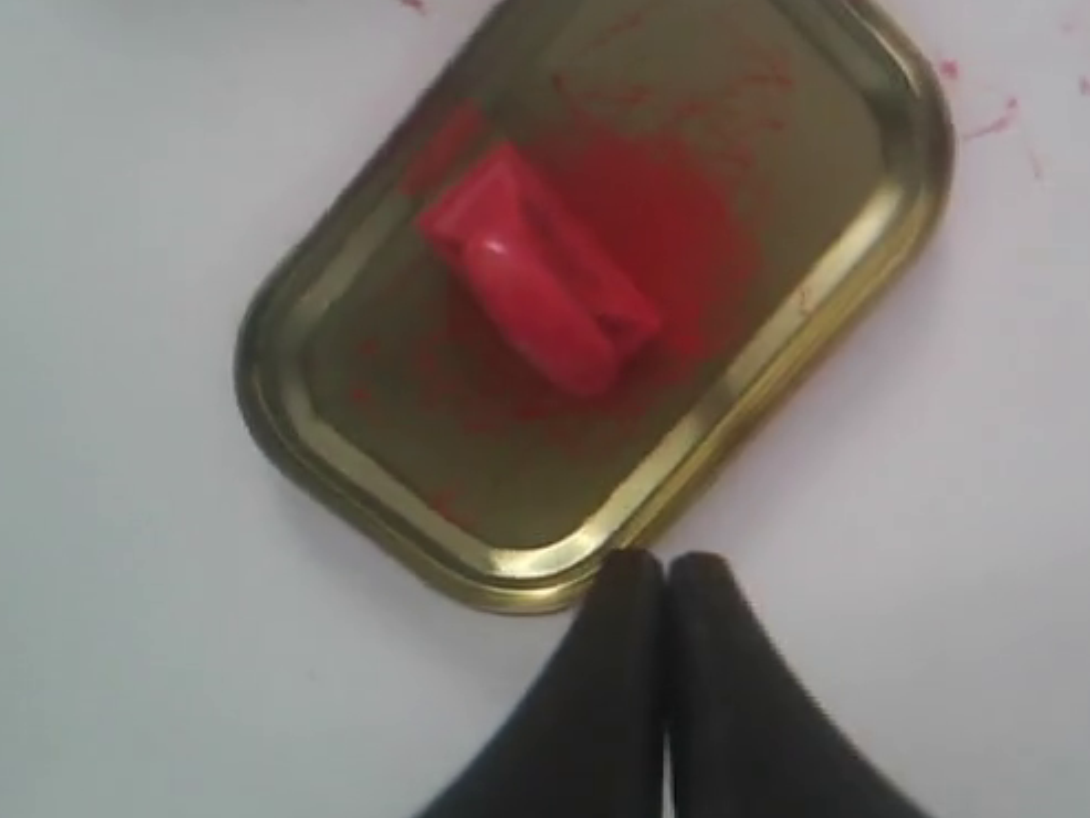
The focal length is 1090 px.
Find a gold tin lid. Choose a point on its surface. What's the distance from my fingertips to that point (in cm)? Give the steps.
Where the fingertips would meet: pixel (655, 685), depth ≈ 12.0 cm
Gold tin lid: pixel (686, 67), depth ≈ 20.5 cm
Forward = object depth - fingertip depth = 20.5 - 12.0 = 8.5 cm
Right of the fingertips ≈ 0.5 cm
Down from the fingertips ≈ -9.4 cm
Straight-line distance = sqrt(forward^2 + right^2 + down^2) = sqrt(8.5^2 + 0.5^2 + (-9.4)^2) = 12.7 cm
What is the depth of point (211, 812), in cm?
22.7
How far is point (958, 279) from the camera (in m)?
0.223
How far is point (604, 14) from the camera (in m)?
0.201
